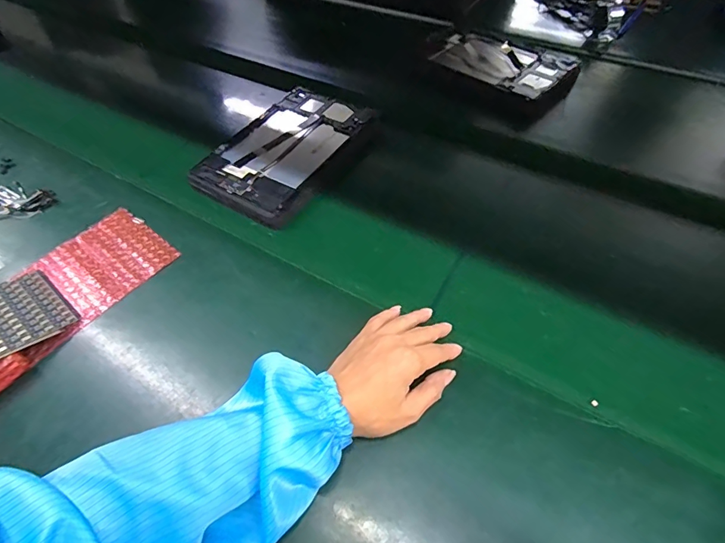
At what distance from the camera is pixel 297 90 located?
2.064 ft

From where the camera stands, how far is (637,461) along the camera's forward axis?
332mm

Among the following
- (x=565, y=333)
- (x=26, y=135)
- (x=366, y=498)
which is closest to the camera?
(x=366, y=498)

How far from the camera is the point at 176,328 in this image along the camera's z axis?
40.9 centimetres

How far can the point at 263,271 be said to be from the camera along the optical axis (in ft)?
1.469

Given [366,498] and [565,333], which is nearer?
[366,498]

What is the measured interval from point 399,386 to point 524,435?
0.117m

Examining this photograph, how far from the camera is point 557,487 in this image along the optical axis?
0.324m

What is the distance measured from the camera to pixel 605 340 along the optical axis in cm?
41.5

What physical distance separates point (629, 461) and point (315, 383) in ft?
0.844

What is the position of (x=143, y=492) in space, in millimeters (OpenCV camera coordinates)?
(-148, 150, 270)

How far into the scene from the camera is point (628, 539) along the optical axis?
299 mm

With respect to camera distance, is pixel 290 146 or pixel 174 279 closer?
pixel 174 279

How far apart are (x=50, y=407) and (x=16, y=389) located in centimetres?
4.6

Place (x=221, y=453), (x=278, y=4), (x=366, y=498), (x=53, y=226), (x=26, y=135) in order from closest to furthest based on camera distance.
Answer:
(x=221, y=453)
(x=366, y=498)
(x=53, y=226)
(x=26, y=135)
(x=278, y=4)

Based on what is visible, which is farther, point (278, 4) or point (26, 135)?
point (278, 4)

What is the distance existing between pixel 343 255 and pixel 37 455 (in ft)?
1.113

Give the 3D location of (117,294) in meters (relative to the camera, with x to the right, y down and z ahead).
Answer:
(-0.265, 0.025, 0.432)

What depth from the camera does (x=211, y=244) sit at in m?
0.473

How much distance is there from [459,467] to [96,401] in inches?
13.04

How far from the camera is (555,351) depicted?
402mm

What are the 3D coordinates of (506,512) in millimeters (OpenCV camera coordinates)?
(109, 184, 315)

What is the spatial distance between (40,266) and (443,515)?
491mm
